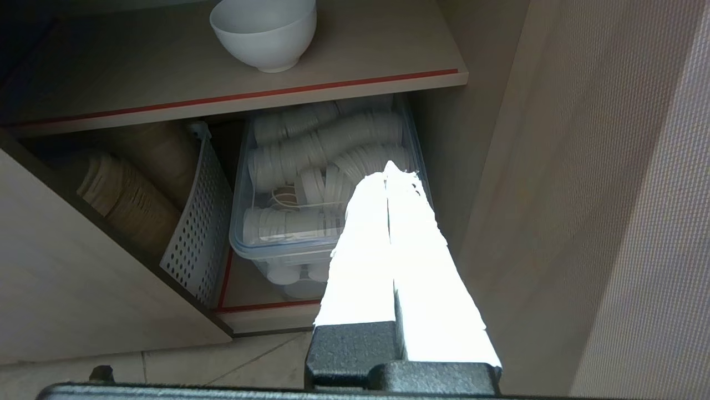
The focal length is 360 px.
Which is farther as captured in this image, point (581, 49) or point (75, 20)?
point (75, 20)

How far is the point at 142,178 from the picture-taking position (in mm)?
558

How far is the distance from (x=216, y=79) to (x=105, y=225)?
0.201 meters

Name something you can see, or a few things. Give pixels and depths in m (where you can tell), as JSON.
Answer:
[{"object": "white perforated basket", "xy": [202, 222], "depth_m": 0.657}, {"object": "dish", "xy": [264, 31]}, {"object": "clear plastic bin", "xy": [310, 222]}]

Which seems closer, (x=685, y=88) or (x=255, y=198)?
(x=685, y=88)

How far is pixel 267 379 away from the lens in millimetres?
682

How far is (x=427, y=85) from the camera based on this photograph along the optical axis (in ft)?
1.274

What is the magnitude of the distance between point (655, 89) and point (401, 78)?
0.260m

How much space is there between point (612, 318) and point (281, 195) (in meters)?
0.479

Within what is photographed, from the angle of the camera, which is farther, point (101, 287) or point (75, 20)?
point (75, 20)

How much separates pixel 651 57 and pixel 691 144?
4.1 cm

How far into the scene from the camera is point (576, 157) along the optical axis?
0.216 m

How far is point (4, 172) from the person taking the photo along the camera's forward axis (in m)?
0.290

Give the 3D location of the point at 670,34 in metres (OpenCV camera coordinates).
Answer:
(0.127, -0.068, 0.142)

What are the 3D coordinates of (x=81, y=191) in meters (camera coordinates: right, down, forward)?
(-0.346, -0.014, 0.445)

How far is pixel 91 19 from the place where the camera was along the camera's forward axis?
0.530 meters

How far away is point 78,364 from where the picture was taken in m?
0.722

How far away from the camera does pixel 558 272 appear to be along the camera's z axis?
0.260m
